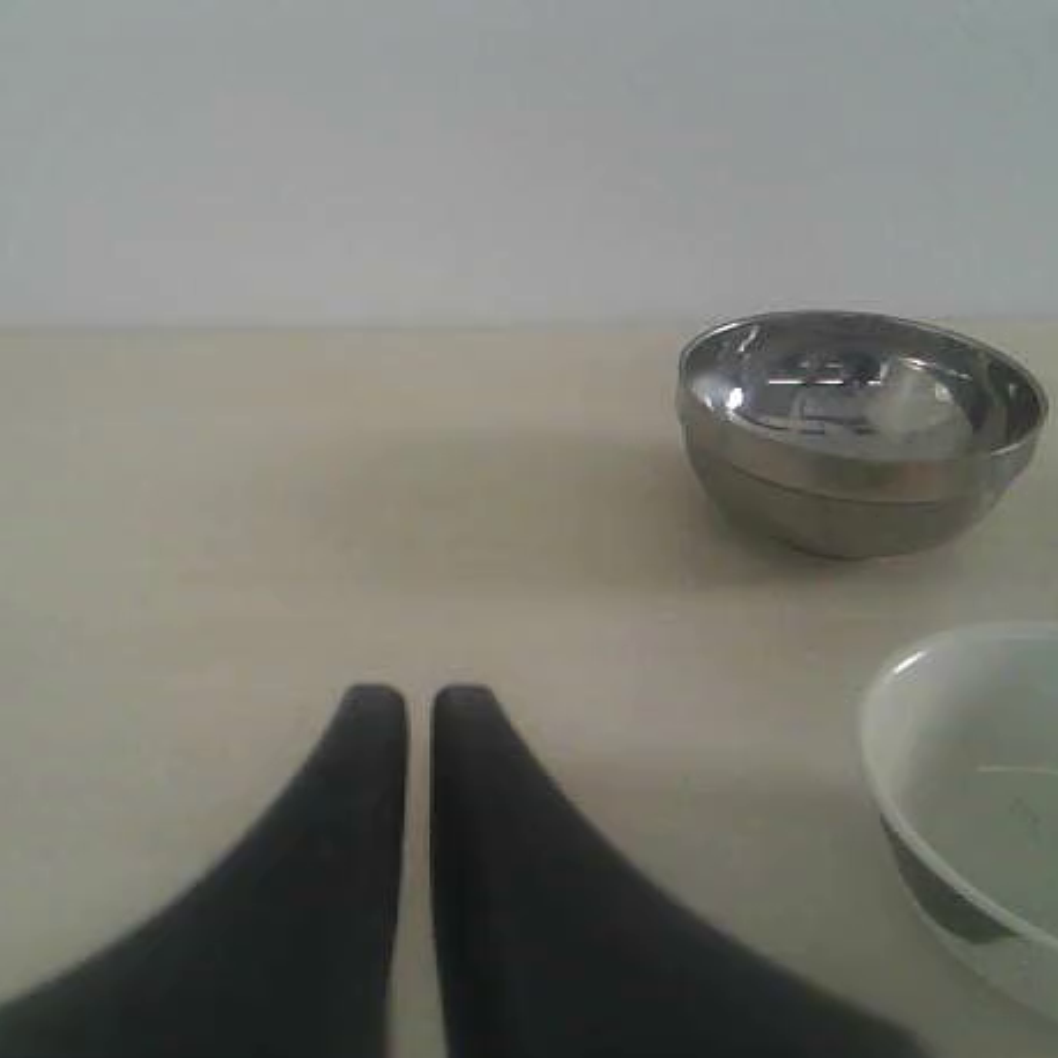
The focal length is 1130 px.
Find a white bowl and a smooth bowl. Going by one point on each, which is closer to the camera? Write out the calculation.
White bowl: pixel (1019, 740), depth ≈ 35.7 cm
Smooth bowl: pixel (848, 433), depth ≈ 47.4 cm
Comparison: 35.7 < 47.4
Answer: white bowl
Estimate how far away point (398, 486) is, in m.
0.525
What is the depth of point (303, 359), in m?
0.647
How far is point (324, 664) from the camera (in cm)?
41.9
